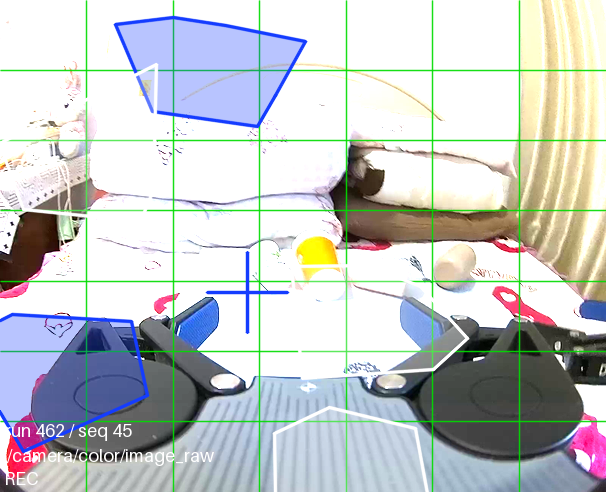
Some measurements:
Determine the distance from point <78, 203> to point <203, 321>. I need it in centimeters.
140.4 cm
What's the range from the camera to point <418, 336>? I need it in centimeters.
11.1 cm
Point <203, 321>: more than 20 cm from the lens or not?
no
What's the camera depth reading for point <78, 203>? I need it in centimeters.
102.7 cm
